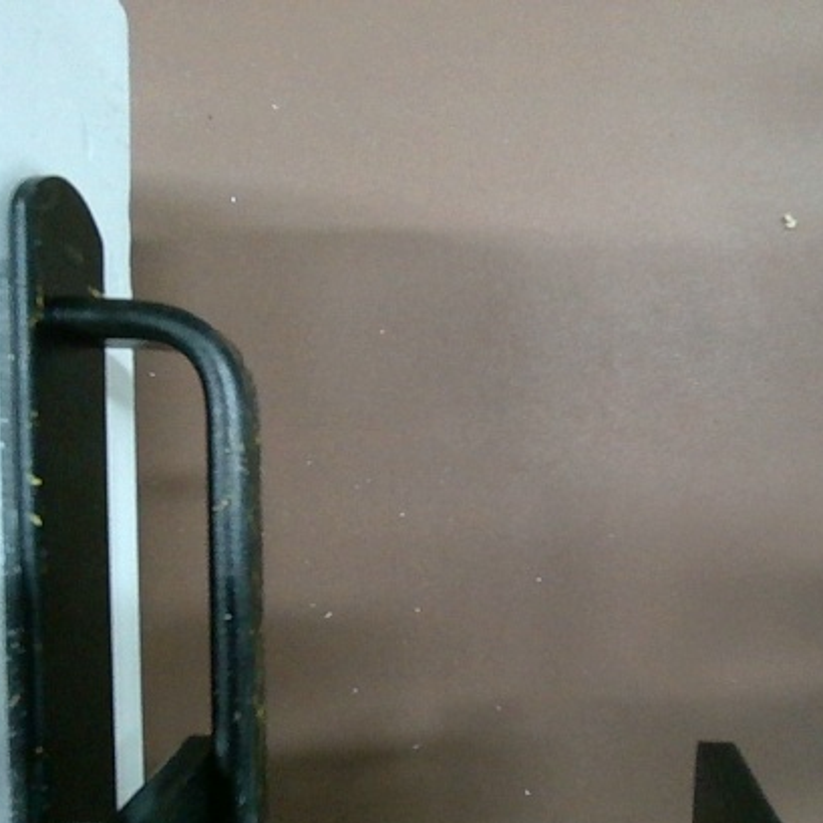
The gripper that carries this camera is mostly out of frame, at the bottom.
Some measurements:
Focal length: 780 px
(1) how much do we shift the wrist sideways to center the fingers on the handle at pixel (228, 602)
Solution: Roughly 3.9 centimetres left for the handle at pixel (228, 602).
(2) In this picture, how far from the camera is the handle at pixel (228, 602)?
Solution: Estimated at 13.3 centimetres.
